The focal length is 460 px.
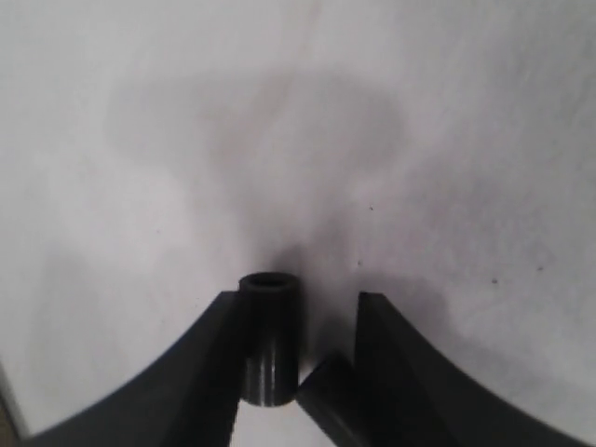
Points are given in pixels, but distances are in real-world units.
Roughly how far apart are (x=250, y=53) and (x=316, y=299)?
7.0 cm

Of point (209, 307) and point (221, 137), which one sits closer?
point (209, 307)

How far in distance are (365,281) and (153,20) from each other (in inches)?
3.80

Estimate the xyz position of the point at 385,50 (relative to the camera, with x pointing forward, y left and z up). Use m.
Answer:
(0.112, -0.021, 0.037)

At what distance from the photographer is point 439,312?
4.57 inches

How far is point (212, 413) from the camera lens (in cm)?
8.2

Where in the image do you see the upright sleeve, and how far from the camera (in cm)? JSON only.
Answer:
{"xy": [271, 336], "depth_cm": 11.8}

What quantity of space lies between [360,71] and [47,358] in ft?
0.502

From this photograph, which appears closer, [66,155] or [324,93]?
[324,93]

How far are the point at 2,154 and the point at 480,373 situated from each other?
0.171 m

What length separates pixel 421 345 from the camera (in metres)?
0.089

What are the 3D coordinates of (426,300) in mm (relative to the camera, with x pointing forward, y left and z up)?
(117, -32, -25)

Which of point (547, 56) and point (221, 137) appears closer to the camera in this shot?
point (547, 56)

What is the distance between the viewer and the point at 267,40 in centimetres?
12.3

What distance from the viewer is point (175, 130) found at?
0.138 m

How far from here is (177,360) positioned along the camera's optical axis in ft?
0.269

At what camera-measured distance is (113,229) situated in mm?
153

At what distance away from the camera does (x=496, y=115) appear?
10.5 cm
